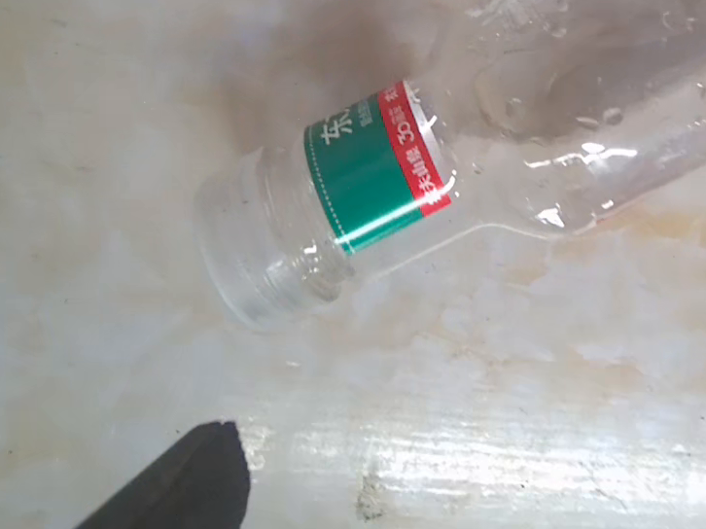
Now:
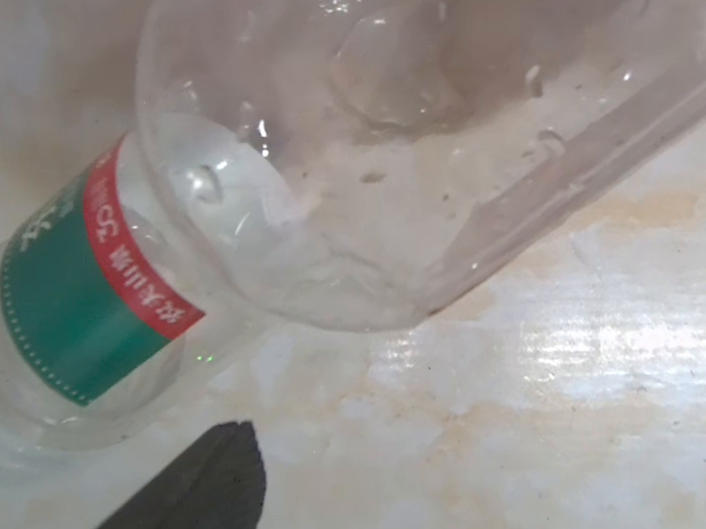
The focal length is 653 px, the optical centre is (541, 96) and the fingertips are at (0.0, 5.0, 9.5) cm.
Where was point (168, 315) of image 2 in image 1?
[430, 199]
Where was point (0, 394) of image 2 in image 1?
[293, 235]
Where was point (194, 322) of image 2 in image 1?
[442, 207]
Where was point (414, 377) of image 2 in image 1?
[474, 325]
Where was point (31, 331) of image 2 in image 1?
[334, 194]
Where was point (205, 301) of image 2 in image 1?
[456, 194]
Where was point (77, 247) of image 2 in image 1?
[378, 144]
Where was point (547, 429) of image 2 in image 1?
[561, 381]
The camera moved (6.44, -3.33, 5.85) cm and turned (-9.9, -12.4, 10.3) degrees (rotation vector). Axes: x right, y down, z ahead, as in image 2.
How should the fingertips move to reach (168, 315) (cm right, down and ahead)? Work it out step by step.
Same point in image 1: (430, 199)
Lens distortion: small
With the camera's turn undone = (430, 199) rotated by (9.9, 12.4, -10.3) degrees = (582, 90)
Parallax in x = 582 - 168 = 414 px
Pixels from centre = 582 - 541 = 41 px
Depth = (focal length * move right - pixels from centre * move ahead) / parallax = (653 * 6.44 - 41 * 5.85) / 414 = (4205.32 - 239.85) / 414 = 3965.47 / 414 = 9.6 cm
Right of the camera: about -5.5 cm
Down from the camera: about 3.0 cm
Offset = (right, down, depth) - fingertips = (-5.5, 3.0, 9.6) - (0.0, 5.0, 9.5) = (-5.5, -2.0, 0.1) cm
Between the fingers? no
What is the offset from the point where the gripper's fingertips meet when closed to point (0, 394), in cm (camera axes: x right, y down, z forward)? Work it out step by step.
Same point in image 1: (293, 235)
Lens distortion: small
With the camera's turn undone = (293, 235) rotated by (9.9, 12.4, -10.3) degrees = (465, 143)
Parallax in x = 465 - 0 = 465 px
Pixels from centre = 465 - 541 = -76 px
Depth = (focal length * move right - pixels from centre * move ahead) / parallax = (653 * 6.44 - (-76) * 5.85) / 465 = (4205.32 - (-444.6)) / 465 = 4649.92 / 465 = 10.0 cm
Right of the camera: about -8.3 cm
Down from the camera: about 4.3 cm
Offset = (right, down, depth) - fingertips = (-8.3, 4.3, 10.0) - (0.0, 5.0, 9.5) = (-8.3, -0.7, 0.5) cm
Between the fingers? no
